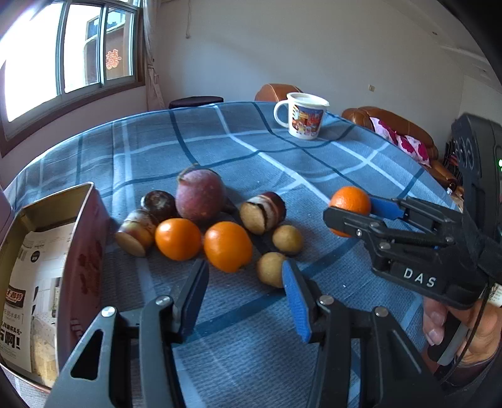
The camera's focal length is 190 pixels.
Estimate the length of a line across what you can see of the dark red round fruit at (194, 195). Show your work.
Real size ≈ 4.7 cm
Opposite edges: (175, 193), (227, 199)
Size in pixels = √((227 - 175)² + (199 - 193)²) = 52 px
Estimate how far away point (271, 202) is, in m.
0.17
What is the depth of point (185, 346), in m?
0.10
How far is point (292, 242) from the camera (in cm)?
15.2
